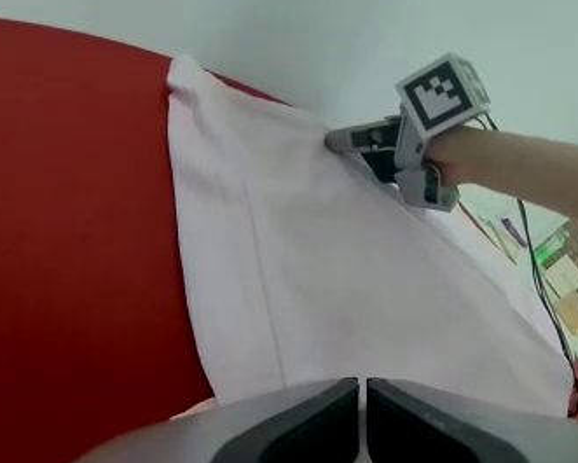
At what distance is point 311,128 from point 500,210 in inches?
42.09

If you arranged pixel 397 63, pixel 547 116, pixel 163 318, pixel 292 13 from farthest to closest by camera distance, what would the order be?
1. pixel 547 116
2. pixel 397 63
3. pixel 292 13
4. pixel 163 318

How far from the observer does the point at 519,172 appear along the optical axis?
0.620ft

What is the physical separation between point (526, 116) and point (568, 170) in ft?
2.213

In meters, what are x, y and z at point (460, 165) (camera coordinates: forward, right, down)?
(0.234, 0.174, -0.074)

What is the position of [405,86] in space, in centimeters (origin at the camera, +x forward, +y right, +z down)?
(22.4, 10.6, -14.5)

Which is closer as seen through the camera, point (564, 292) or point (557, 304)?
point (557, 304)

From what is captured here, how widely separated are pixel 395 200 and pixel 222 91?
9.12 inches

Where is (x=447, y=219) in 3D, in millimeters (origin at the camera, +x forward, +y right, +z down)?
(377, 255, -24)

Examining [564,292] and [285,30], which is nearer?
[285,30]

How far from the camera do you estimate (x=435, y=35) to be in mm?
374

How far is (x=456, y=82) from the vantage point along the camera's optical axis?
194 millimetres

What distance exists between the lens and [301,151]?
0.271 m

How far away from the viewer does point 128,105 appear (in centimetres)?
20.3

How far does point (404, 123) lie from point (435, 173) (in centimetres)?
6.5

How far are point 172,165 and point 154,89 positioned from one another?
0.410ft

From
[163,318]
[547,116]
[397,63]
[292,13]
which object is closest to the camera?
[163,318]

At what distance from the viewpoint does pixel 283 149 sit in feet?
0.836

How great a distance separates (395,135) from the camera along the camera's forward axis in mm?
261

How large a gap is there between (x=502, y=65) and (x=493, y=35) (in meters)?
0.092

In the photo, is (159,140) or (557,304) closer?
(159,140)

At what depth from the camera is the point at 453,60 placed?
190 millimetres

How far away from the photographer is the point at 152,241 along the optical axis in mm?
133
